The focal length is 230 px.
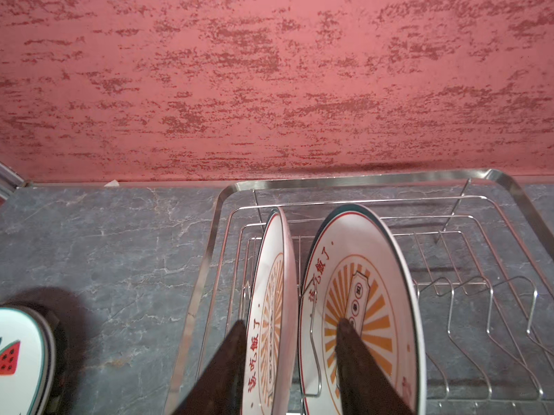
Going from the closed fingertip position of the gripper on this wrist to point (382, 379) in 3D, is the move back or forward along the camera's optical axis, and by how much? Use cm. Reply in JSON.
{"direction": "back", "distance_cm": 3.2}

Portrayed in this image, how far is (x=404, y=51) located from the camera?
0.25 meters

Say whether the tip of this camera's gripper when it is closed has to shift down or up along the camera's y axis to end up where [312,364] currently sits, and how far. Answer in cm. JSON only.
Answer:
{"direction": "down", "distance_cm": 9.1}

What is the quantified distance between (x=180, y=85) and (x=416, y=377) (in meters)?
0.36

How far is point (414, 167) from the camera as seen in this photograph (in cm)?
38.1

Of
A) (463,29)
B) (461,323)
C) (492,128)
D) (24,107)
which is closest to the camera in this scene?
(463,29)

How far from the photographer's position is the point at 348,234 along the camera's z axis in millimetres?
197

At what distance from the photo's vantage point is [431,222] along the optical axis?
32.8cm

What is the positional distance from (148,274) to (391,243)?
0.33 meters

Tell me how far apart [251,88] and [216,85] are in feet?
0.15

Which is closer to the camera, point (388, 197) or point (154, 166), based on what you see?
point (388, 197)

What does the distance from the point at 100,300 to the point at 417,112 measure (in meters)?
0.49

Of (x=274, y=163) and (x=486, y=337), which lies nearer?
(x=486, y=337)

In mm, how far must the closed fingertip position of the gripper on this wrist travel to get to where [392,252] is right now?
78

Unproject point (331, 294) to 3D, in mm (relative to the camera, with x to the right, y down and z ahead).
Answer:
(52, 77, 222)

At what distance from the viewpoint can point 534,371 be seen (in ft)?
0.73

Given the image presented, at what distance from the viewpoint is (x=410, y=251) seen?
12.12 inches

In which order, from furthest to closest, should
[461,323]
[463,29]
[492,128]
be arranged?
[492,128] > [461,323] > [463,29]

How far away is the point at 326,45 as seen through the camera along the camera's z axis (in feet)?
0.83

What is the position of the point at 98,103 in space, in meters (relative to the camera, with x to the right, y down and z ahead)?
(-0.258, -0.142, 0.348)

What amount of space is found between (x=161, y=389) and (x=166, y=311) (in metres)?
0.08

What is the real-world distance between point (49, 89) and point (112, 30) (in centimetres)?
15.3

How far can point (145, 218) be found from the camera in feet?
1.32

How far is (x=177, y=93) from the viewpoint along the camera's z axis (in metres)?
0.32

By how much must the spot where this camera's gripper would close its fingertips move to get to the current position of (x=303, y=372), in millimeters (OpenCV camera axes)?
(22, 103, 135)

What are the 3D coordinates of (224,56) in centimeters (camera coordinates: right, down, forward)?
(-6.1, -16.8, 27.6)

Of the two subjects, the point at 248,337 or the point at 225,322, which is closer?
the point at 248,337
